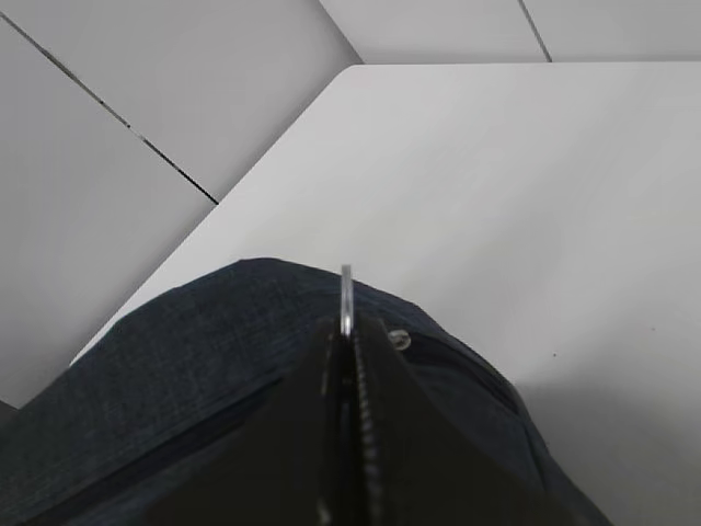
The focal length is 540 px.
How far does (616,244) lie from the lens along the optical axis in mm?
335

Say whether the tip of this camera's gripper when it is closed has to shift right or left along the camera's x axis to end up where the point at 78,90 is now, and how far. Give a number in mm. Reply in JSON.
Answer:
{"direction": "left", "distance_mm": 356}

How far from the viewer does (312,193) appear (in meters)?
0.642

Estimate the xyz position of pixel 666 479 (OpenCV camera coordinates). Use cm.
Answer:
(14.0, 10.5, 24.1)

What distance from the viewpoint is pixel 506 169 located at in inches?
17.54

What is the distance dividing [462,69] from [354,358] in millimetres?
557

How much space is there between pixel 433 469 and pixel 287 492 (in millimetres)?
18

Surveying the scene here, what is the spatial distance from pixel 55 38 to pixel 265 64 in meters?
0.273

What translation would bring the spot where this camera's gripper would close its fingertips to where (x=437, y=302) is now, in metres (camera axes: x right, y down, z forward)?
(0.064, 0.019, 0.277)

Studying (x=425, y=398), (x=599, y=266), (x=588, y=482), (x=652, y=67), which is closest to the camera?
(x=425, y=398)

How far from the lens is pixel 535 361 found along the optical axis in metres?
0.318

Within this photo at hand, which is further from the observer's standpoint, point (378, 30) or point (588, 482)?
point (378, 30)

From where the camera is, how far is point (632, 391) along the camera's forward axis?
27.3 cm

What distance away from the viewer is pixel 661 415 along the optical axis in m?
0.259

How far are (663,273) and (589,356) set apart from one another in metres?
0.063

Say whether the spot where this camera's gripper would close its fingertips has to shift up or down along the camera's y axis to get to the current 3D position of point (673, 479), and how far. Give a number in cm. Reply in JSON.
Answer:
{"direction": "down", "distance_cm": 7.9}

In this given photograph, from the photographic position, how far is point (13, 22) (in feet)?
2.132

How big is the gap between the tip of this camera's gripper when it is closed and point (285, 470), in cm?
5.6

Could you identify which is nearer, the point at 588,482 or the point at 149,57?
the point at 588,482

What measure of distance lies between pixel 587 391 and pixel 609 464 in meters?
0.039

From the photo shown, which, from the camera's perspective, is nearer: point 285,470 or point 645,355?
point 285,470

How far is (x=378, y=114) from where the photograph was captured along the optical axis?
664 mm

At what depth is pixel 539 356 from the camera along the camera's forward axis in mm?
319

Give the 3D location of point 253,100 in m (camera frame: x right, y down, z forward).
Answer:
(-0.150, -0.216, 0.814)

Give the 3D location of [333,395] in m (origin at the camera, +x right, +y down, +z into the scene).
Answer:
(-0.003, 0.024, 0.087)

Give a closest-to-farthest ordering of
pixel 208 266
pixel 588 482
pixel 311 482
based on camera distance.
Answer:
1. pixel 311 482
2. pixel 588 482
3. pixel 208 266

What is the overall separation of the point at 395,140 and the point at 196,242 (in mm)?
349
